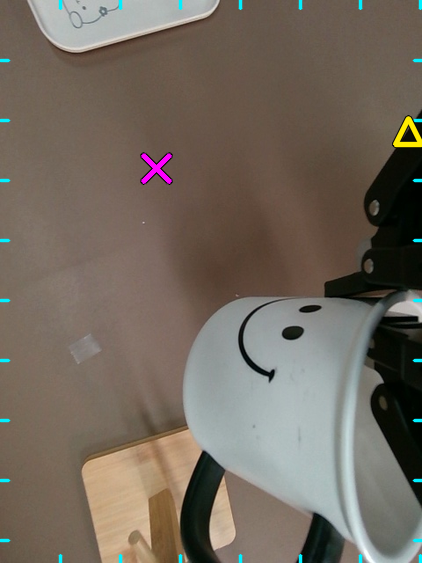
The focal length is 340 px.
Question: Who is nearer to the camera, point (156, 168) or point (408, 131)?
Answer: point (408, 131)

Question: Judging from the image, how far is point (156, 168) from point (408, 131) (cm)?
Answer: ~34.8 cm

